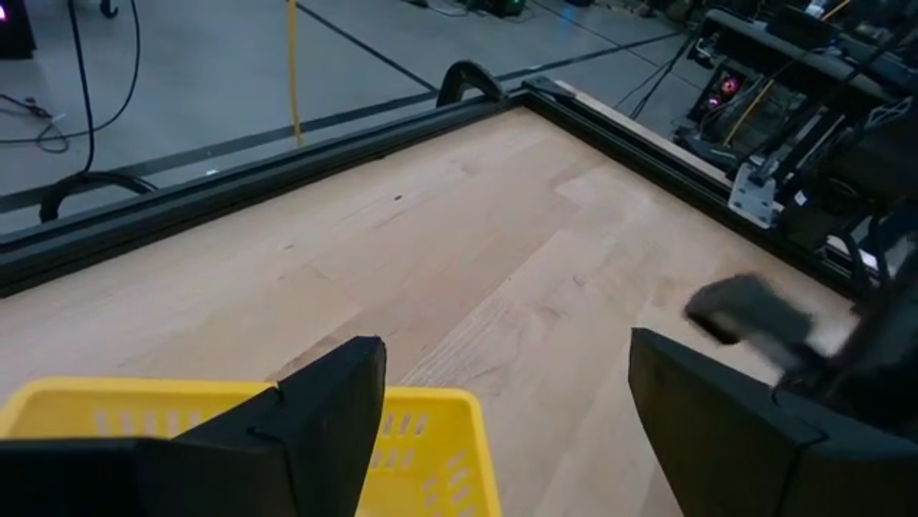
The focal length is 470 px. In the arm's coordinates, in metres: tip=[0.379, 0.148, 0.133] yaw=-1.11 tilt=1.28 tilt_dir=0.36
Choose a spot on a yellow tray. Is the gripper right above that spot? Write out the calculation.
Yellow tray: pixel (432, 471)
Going straight down, the gripper lands: below the picture
Error right in the picture ≈ 0.012 m
Error up in the picture ≈ 0.027 m
Picture right, in the arm's axes = (cos(yaw), sin(yaw)) = (cos(-1.11), sin(-1.11)) = (0.445, -0.896)
Picture up, in the arm's axes = (-sin(yaw), cos(yaw)) = (0.896, 0.445)
Move = error right * picture right + error up * picture up = 0.012 * (0.445, -0.896) + 0.027 * (0.896, 0.445) = (0.030, 0.001) m
Goal = tip + move = (0.379, 0.148) + (0.030, 0.001) = (0.409, 0.149) m
Distance to move = sqrt(0.030^2 + 0.001^2) = 0.030 m
Lined up (within 0.02 m)? 0.030 >= 0.02, so no
